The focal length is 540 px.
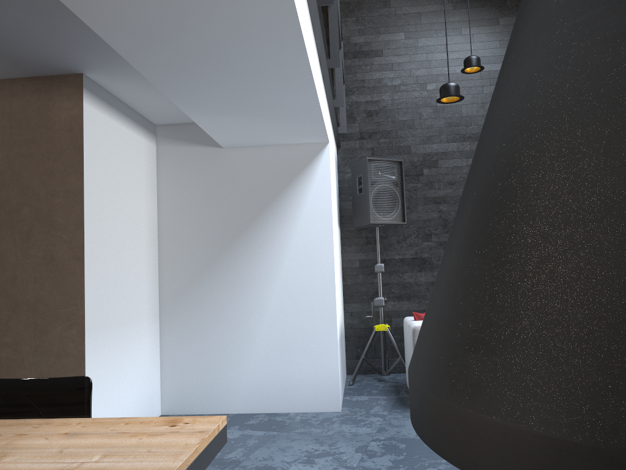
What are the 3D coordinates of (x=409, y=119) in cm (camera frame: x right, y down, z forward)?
(111, -130, 618)

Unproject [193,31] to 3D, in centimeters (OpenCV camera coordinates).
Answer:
(-54, -92, 246)

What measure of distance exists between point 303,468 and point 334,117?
307 centimetres

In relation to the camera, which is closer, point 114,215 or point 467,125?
point 114,215

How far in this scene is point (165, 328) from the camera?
4.62 metres

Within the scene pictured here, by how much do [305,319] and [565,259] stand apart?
3.92m

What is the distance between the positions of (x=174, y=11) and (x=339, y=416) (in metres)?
3.22

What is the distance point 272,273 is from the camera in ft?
15.0

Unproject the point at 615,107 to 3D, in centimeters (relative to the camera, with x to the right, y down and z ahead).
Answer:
(38, -16, 69)

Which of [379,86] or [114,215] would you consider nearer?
[114,215]

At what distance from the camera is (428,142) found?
6.14m

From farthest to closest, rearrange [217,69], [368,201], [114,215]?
[368,201] > [114,215] > [217,69]

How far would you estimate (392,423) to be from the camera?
13.3ft

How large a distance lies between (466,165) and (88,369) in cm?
443

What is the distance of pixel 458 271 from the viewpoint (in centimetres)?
88

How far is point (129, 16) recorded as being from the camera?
2296 millimetres

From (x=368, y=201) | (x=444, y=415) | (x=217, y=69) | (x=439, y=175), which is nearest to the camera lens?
(x=444, y=415)

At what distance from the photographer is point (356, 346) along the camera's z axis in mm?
6054

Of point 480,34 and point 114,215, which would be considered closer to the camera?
point 114,215

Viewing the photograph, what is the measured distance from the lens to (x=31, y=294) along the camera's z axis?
135 inches

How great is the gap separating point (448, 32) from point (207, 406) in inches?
188

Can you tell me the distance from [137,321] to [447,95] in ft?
9.61

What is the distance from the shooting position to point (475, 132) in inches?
240
